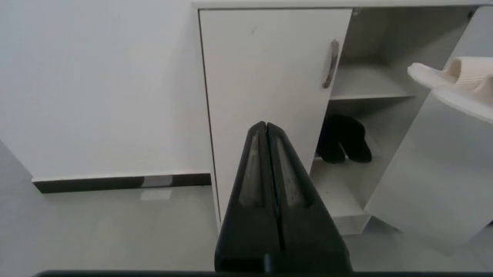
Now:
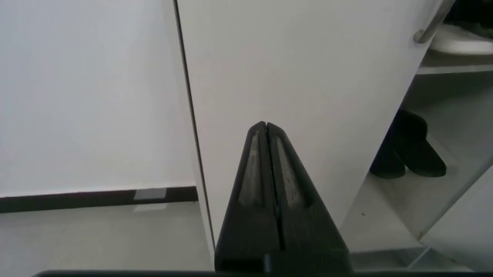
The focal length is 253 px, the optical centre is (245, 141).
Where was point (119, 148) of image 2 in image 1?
[140, 143]
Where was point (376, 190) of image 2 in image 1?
[336, 176]
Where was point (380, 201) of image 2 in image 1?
[338, 184]
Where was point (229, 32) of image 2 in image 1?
[222, 76]
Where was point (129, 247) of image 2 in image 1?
[147, 220]
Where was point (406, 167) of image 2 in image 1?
[346, 156]
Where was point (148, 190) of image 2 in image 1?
[160, 177]
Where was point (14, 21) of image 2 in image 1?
[79, 55]
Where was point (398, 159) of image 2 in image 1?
[342, 150]
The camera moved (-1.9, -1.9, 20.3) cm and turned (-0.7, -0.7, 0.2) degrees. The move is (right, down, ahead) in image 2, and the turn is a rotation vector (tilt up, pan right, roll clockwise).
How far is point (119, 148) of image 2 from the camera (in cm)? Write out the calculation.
Same point in image 1: (140, 143)
Lens distortion: small
Without the rotation = (140, 143) rotated by (0.7, 0.7, -0.2) degrees = (144, 140)
Disparity in x = 144 - 119 = 25 px
Pixels from centre = 144 - 245 = -101 px
Depth = (focal length * move right - pixels from centre * move ahead) / disparity = (253 * (-1.9) - (-101) * 20.3) / 25 = (-480.7 - (-2050.3)) / 25 = 1569.6 / 25 = 62.8 cm
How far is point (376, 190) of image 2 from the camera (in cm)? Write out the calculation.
Same point in image 1: (336, 176)
Lens distortion: small
Without the rotation = (336, 176) rotated by (0.7, 0.7, -0.2) degrees = (339, 173)
Disparity in x = 339 - 376 = -37 px
Pixels from centre = 339 - 245 = 94 px
Depth = (focal length * move right - pixels from centre * move ahead) / disparity = (253 * (-1.9) - 94 * 20.3) / (-37) = (-480.7 - 1908.2) / (-37) = -2388.9 / (-37) = 64.6 cm
